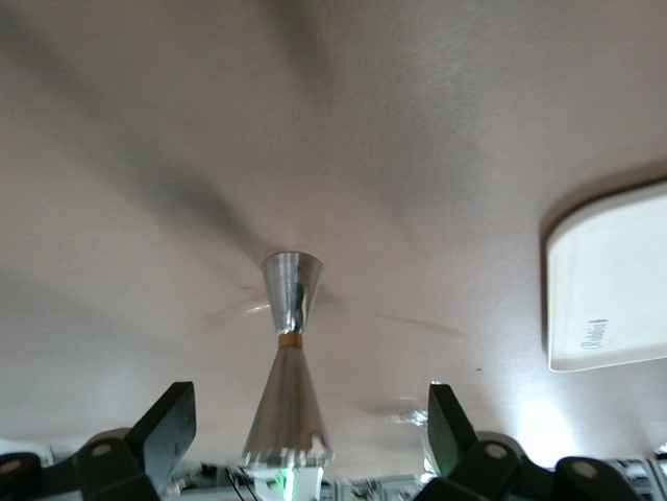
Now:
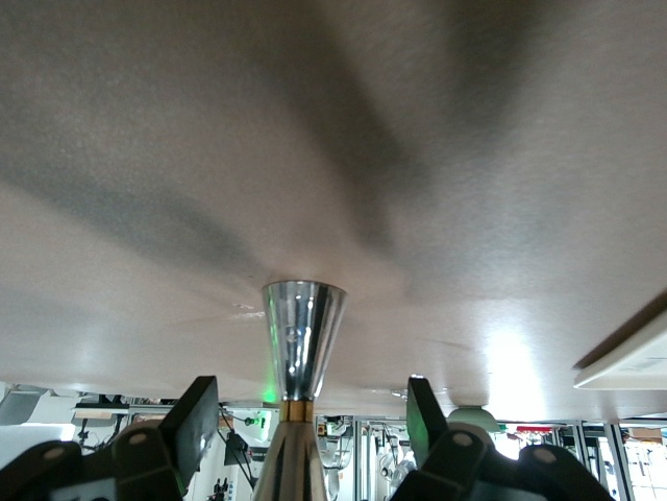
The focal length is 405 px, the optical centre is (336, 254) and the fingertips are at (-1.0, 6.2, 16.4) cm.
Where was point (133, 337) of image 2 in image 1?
[158, 351]
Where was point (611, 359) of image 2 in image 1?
[552, 320]
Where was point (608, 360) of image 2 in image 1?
[552, 322]
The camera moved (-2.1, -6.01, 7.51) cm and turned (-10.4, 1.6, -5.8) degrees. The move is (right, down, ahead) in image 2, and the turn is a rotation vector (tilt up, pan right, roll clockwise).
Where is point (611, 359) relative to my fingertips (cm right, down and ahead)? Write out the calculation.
Match in image 1: (552, 320)
Lens distortion: small
With the camera's turn undone = (552, 320) rotated by (10.4, -1.6, 5.8) degrees = (530, 266)
Disparity in y = 266 - 359 = -93 px
Pixels from centre = 266 - 254 = 12 px
Depth = (focal length · move down - pixels from centre · move ahead) / disparity = (405 · (-6.01) - 12 · 7.51) / (-93) = (-2434.05 - 90.12) / (-93) = -2524.17 / (-93) = 27.1 cm
Right of the camera ≈ 18.6 cm
Down from the camera ≈ 7.1 cm
From the fingertips = (right, down, depth) - fingertips = (18.6, 7.1, 27.1) - (-1.0, 6.2, 16.4) = (19.6, 0.9, 10.7) cm
Between the fingers? no
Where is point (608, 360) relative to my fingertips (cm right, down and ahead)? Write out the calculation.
Match in image 1: (552, 322)
Lens distortion: small
With the camera's turn undone = (552, 322) rotated by (10.4, -1.6, 5.8) degrees = (530, 268)
Disparity in y = 268 - 360 = -92 px
Pixels from centre = 268 - 254 = 14 px
Depth = (focal length · move down - pixels from centre · move ahead) / disparity = (405 · (-6.01) - 14 · 7.51) / (-92) = (-2434.05 - 105.14) / (-92) = -2539.19 / (-92) = 27.6 cm
Right of the camera ≈ 18.7 cm
Down from the camera ≈ 7.3 cm
From the fingertips = (right, down, depth) - fingertips = (18.7, 7.3, 27.6) - (-1.0, 6.2, 16.4) = (19.7, 1.1, 11.2) cm
Between the fingers? no
